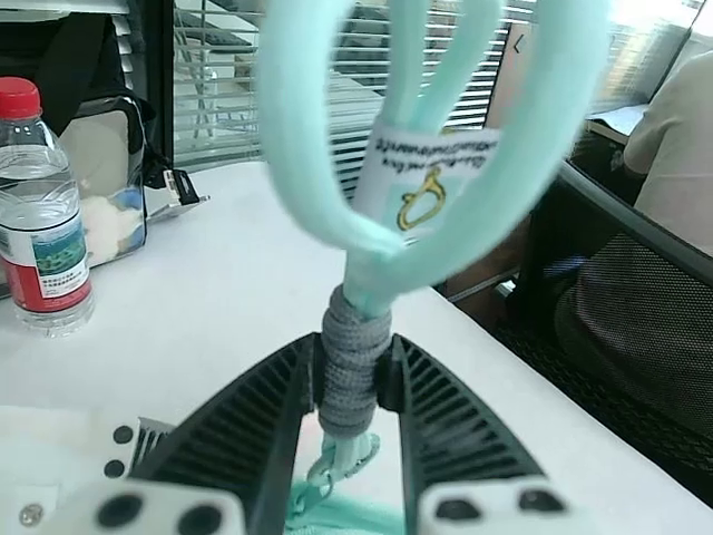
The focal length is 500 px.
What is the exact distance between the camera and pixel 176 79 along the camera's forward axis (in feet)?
2.23

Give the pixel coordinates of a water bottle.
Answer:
[39,211]

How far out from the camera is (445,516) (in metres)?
0.07

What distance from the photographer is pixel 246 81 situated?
29.88 inches

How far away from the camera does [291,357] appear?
0.12 m

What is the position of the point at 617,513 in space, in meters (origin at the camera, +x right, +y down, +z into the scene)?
(0.215, 0.210, 0.431)

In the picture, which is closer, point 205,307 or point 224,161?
point 205,307

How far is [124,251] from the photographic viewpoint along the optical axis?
0.53 meters

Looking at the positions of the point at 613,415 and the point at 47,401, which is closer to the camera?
the point at 47,401

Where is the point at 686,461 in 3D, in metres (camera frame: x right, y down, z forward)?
(0.397, 0.241, 0.623)

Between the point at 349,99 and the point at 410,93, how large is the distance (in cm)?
87.2

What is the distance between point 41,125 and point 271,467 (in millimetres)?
384

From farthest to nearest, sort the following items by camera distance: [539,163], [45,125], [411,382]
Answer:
[45,125]
[411,382]
[539,163]

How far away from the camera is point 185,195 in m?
0.56

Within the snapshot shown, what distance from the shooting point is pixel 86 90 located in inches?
16.95

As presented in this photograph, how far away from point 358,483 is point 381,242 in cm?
34.3

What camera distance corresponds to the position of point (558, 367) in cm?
71.3

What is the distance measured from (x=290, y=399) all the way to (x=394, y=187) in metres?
0.05
